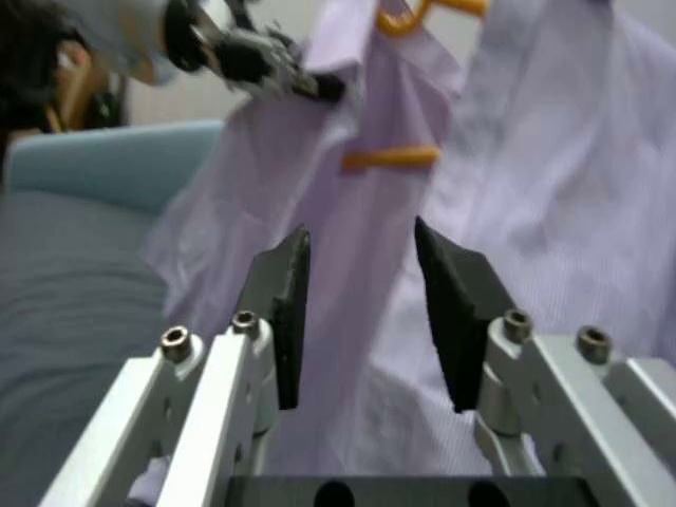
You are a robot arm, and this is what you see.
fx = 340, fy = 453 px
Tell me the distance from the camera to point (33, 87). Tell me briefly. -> Roughly 106.7 centimetres.
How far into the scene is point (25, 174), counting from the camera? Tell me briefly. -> Approximately 103.0 centimetres.
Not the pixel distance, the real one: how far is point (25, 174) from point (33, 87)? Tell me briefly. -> Roughly 21.7 centimetres in a straight line.
